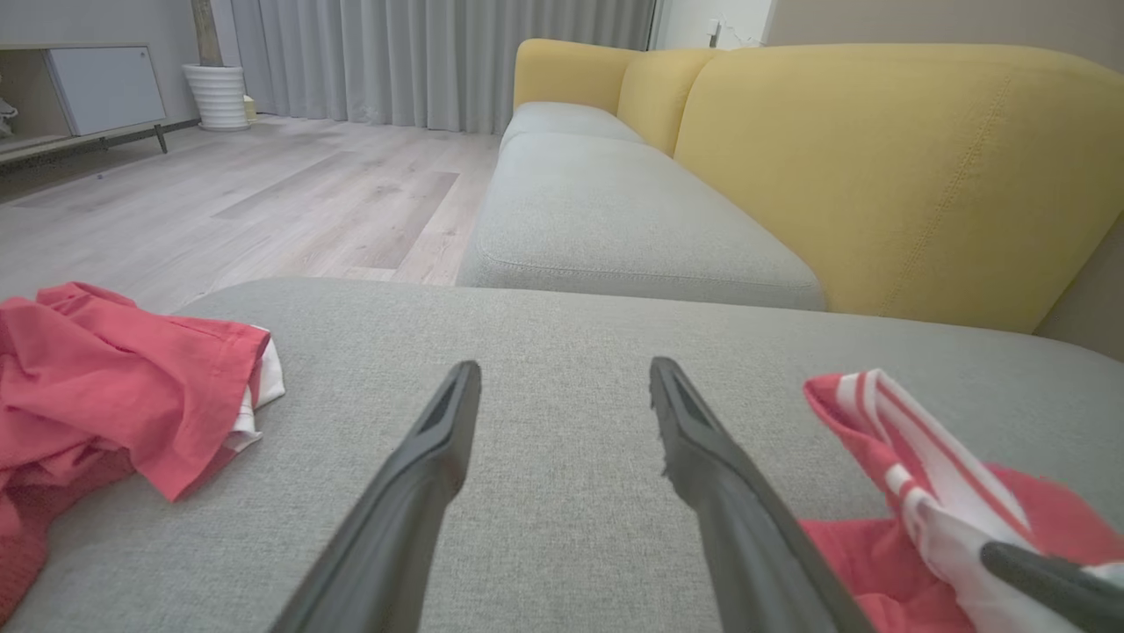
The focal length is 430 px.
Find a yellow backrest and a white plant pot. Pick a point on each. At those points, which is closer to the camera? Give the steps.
Yellow backrest: at (918, 156), depth ≈ 55.5 cm
White plant pot: at (212, 80), depth ≈ 252.1 cm
Compare the depths: 55.5 < 252.1
Closer: yellow backrest
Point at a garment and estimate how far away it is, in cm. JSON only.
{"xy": [130, 381], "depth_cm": 20.4}
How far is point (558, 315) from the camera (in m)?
0.399
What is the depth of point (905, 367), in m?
0.368
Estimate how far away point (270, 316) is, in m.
0.356
